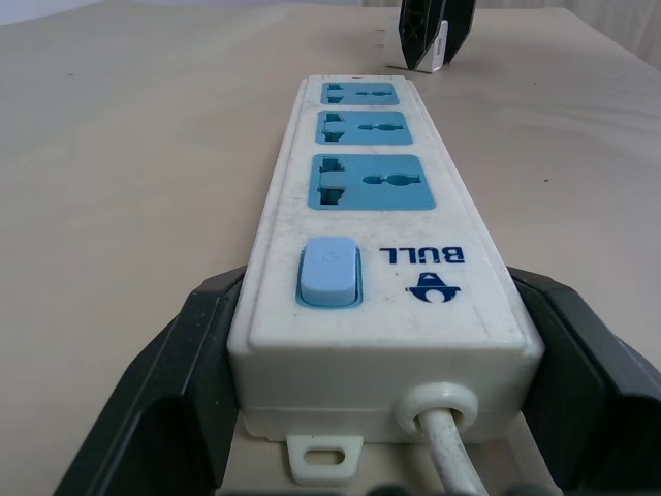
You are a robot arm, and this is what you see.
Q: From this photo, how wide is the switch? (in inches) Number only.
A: 0.4
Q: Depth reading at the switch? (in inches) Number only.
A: 3.0
